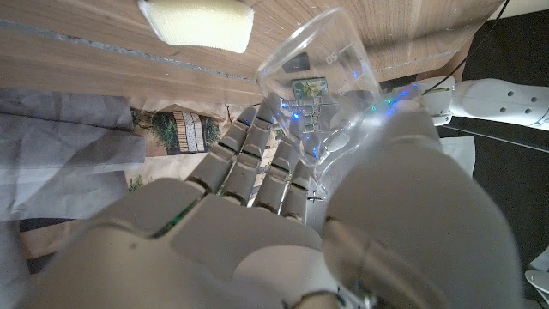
Does pixel column 98, row 79 lie farther from the camera than the sponge near column 197, row 22? Write 1 for yes and 0 for no.
=> 1
Please estimate how far pixel column 387, row 69 lies from pixel column 133, row 154. No need to be exact. Reply in plain English.
=> Best guess: 739mm.
Guess how far pixel column 133, row 154 is from the lens. No need to be exact. Reply in plain English.
=> Around 476mm.
From where the camera stands, is pixel column 247, row 36 or pixel column 129, row 91 closer? Reply in plain English.
=> Pixel column 247, row 36 is in front.
